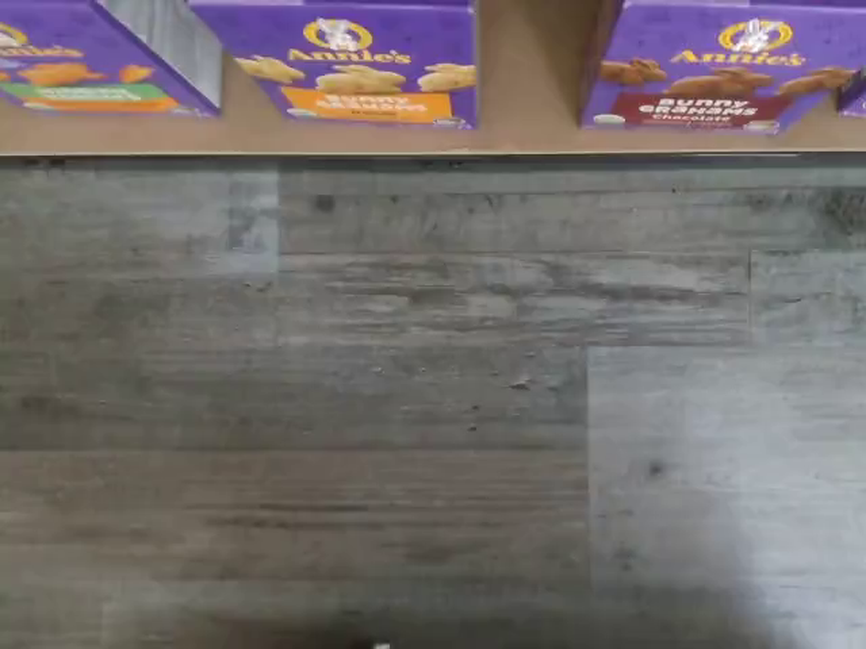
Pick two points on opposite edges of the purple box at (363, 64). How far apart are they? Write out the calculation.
Physical size ≈ 13.4 cm
Edges: (240, 64), (475, 64)
Apparent size = 475 - 240 = 235 px
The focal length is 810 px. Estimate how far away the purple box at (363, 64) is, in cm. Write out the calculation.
Depth = focal length × physical size / apparent size = 810 × 13.4 / 235 = 46.2 cm
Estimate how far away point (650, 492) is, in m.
0.635
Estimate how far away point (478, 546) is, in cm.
64.1
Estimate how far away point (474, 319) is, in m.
0.646
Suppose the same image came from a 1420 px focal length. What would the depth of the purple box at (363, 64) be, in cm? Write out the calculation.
Depth = focal length × physical size / apparent size = 1420 × 13.4 / 235 = 81.0 cm
